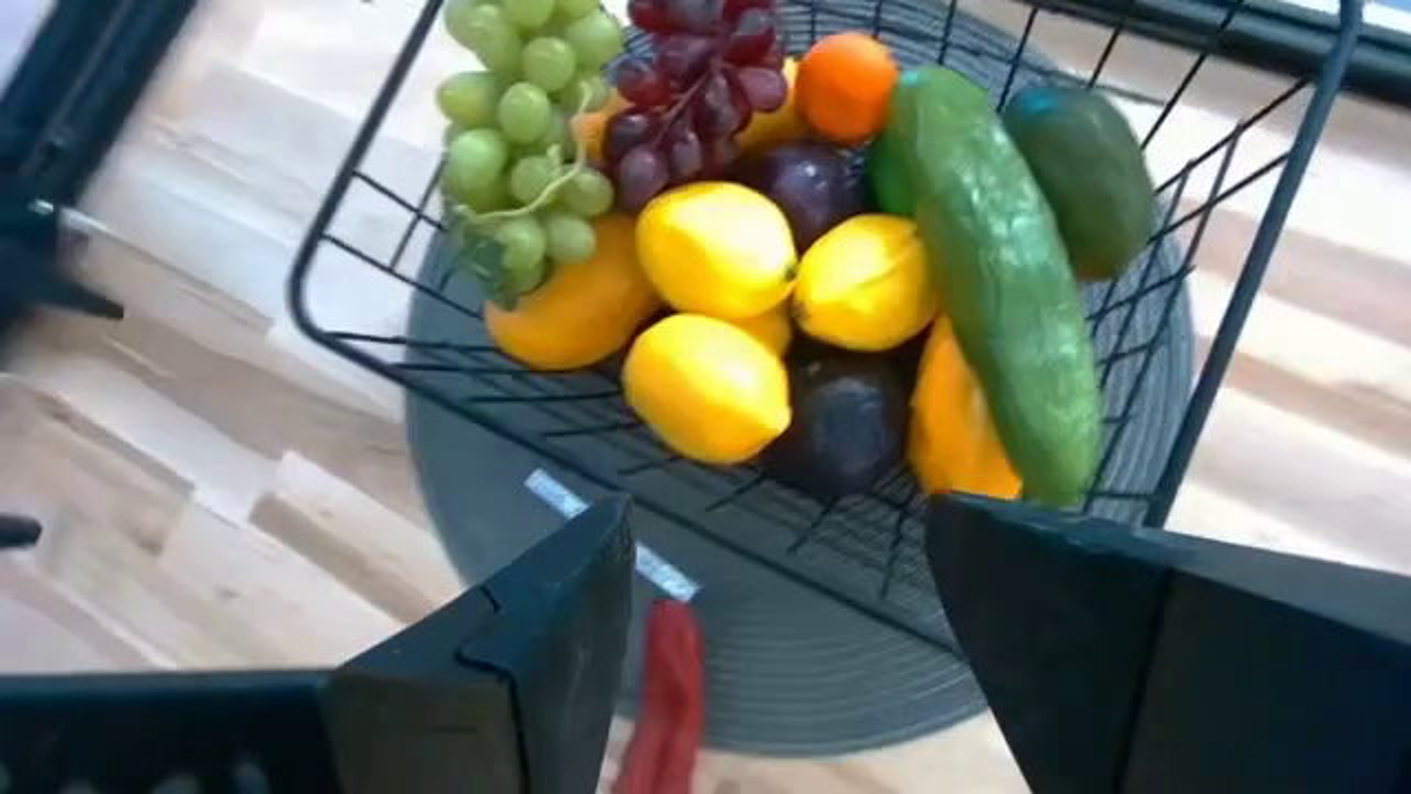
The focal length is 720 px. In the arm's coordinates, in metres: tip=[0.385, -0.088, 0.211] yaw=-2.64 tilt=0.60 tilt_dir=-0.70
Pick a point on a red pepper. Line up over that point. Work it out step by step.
Red pepper: at (658, 759)
Going straight down, the gripper lands at: (862, 537)
Gap right in the picture ≈ -0.084 m
Gap up in the picture ≈ -0.090 m
Picture right, in the arm's axes = (cos(yaw), sin(yaw)) = (cos(-2.64), sin(-2.64)) = (-0.877, -0.481)
Picture up, in the arm's axes = (-sin(yaw), cos(yaw)) = (0.481, -0.877)
Move = gap right × picture right + gap up × picture up = -0.084 × (-0.877, -0.481) + (-0.090) × (0.481, -0.877) = (0.030, 0.119) m
New position = tip + move = (0.385, -0.088) + (0.030, 0.119) = (0.415, 0.031) m
Length of the move = √(0.030² + 0.119²) = 0.123 m
Already lined up (within 0.02 m)? 0.123 ≥ 0.02, so no
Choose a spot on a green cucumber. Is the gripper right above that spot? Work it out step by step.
Green cucumber: at (986, 223)
Going straight down, the gripper lands at: (862, 537)
Gap right in the picture ≈ 0.051 m
Gap up in the picture ≈ 0.105 m
Picture right, in the arm's axes = (cos(yaw), sin(yaw)) = (cos(-2.64), sin(-2.64)) = (-0.877, -0.481)
Picture up, in the arm's axes = (-sin(yaw), cos(yaw)) = (0.481, -0.877)
Move = gap right × picture right + gap up × picture up = 0.051 × (-0.877, -0.481) + 0.105 × (0.481, -0.877) = (0.006, -0.117) m
New position = tip + move = (0.385, -0.088) + (0.006, -0.117) = (0.391, -0.205) m
Length of the move = √(0.006² + (-0.117)²) = 0.117 m
Lined up (within 0.02 m)? 0.117 ≥ 0.02, so no
